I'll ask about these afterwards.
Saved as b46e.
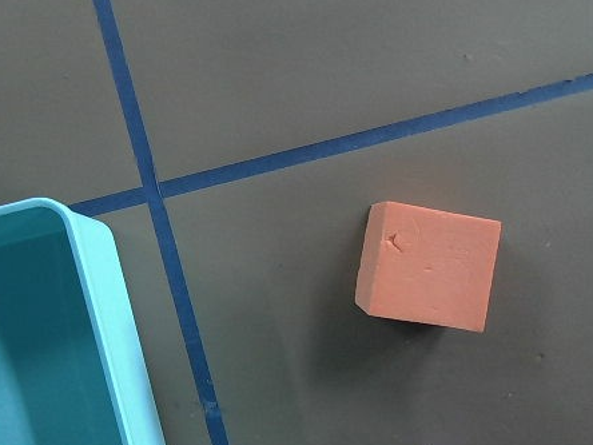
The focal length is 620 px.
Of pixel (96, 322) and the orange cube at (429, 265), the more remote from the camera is the orange cube at (429, 265).
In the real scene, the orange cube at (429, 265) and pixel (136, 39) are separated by 0.216 m, point to point.
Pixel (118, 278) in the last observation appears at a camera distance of 0.356 m.
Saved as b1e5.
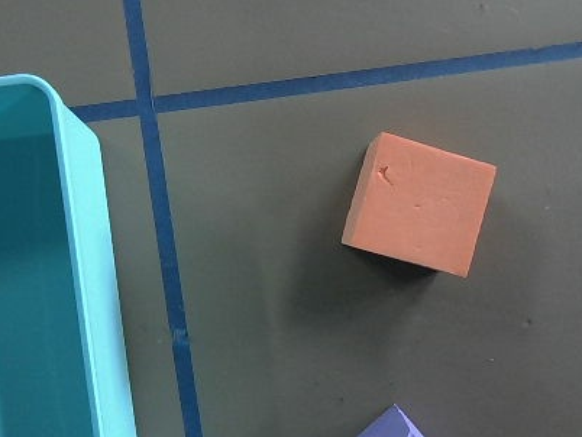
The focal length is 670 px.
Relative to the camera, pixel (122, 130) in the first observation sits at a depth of 0.373 m.
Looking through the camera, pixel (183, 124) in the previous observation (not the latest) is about 0.374 m away.
